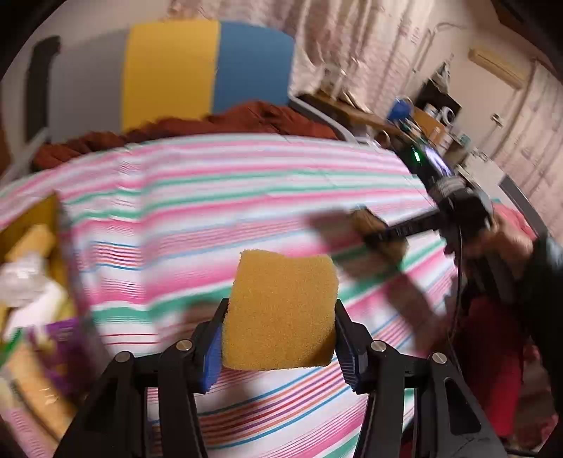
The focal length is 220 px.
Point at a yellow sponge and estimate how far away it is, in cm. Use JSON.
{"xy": [282, 310], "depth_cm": 10.1}
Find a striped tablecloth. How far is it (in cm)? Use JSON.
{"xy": [218, 197], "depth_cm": 27.6}
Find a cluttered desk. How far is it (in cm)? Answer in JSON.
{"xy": [415, 123], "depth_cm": 147.5}
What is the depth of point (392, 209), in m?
0.393
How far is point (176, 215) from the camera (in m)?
0.238
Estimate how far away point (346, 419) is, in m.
0.138
